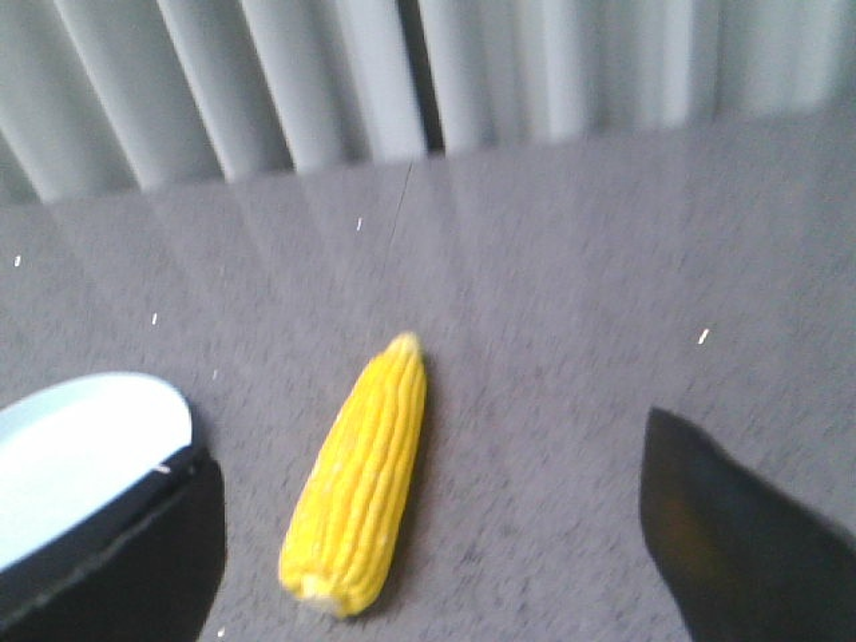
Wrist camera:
The corn at x=343, y=528 — how far ahead of the fingertips along the approach axis? Answer in a sentence.
Measured along the approach axis, the fingertips are short of the corn at x=343, y=528 by 15.0 cm.

The corn at x=343, y=528 right of the gripper?
No

How far is the corn at x=343, y=528 from the tool's pointing line, up or down, in the wrist camera image? Answer in a sentence.
Seen from the wrist camera, the corn at x=343, y=528 sits off the gripper axis vertically, at 13.1 cm down.

